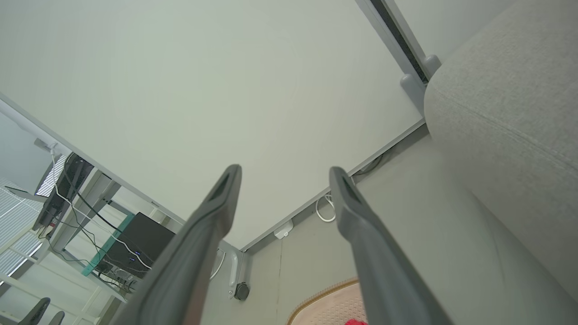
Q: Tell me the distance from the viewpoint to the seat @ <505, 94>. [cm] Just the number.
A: 23.9
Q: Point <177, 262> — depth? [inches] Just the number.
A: 2.4
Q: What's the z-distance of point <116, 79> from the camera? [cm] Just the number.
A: 63.9
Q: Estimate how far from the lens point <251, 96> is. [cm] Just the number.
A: 66.9
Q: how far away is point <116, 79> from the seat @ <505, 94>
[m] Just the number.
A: 0.873
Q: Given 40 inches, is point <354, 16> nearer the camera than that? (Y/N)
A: Y
